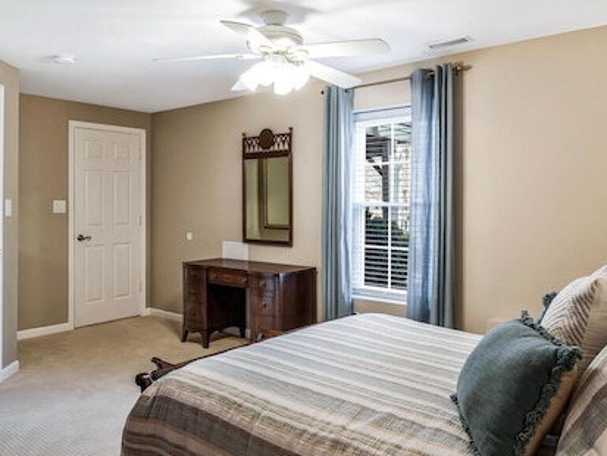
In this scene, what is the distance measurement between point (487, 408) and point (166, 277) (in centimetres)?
508

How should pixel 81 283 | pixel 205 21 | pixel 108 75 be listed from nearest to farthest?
pixel 205 21, pixel 108 75, pixel 81 283

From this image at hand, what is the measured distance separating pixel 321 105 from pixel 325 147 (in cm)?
44

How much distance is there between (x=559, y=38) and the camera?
10.6 ft

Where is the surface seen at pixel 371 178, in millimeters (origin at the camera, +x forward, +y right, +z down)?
(4293, 576, -424)

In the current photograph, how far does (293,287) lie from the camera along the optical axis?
14.4 feet

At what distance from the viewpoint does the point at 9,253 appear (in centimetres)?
399

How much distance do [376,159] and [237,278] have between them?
162 centimetres

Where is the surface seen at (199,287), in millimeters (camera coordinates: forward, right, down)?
(4828, -1003, 567)

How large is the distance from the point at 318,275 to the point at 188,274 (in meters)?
1.30

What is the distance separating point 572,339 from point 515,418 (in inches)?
13.9

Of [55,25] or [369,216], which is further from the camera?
[369,216]

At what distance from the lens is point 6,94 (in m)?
3.84

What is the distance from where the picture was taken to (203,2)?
267cm

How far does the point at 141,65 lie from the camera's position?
3967 mm

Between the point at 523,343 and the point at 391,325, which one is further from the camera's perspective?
the point at 391,325

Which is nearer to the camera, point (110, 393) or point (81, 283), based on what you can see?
point (110, 393)

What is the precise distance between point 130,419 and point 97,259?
404cm

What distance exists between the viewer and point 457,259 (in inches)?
147

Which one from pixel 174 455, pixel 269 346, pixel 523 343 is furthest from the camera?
pixel 269 346

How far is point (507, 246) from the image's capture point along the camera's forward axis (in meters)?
3.52

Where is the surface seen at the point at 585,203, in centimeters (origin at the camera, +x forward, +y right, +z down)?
(322, 179, -16)

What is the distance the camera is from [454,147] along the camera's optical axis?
369cm
